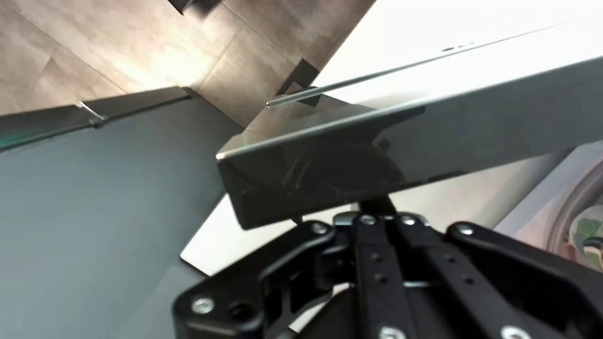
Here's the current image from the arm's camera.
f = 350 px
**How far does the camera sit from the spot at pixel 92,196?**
Around 47 cm.

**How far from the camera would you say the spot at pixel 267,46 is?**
Around 121 cm.

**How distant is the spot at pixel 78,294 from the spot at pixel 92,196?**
Around 16 cm.

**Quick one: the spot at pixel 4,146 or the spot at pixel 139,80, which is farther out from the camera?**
The spot at pixel 139,80.

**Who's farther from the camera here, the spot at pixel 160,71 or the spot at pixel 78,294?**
The spot at pixel 160,71.

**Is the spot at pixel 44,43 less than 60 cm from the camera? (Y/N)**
N.

